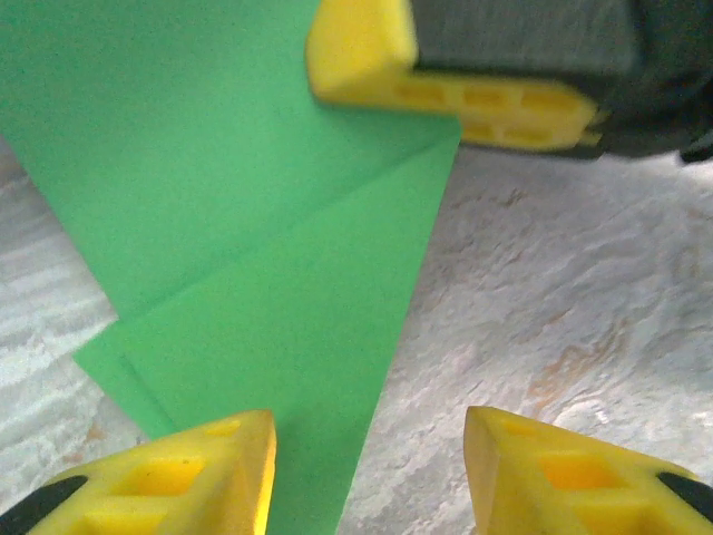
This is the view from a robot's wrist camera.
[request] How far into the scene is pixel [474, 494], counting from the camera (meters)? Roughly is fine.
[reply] The range from the camera to pixel [474, 494] is 0.09 meters.
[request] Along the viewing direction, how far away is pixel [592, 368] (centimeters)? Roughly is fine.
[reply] From where the picture was taken, pixel [592, 368] is about 17 centimeters away.
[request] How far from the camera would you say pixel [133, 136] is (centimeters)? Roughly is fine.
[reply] The distance from the camera to pixel [133, 136] is 11 centimeters.
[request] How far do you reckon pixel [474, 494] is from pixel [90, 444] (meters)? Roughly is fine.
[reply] The Euclidean distance from pixel [474, 494] to pixel [90, 444] measures 0.10 meters.
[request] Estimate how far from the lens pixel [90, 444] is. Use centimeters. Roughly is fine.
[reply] Pixel [90, 444] lies at roughly 12 centimeters from the camera.
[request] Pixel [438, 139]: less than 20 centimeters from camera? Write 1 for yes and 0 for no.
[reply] 1
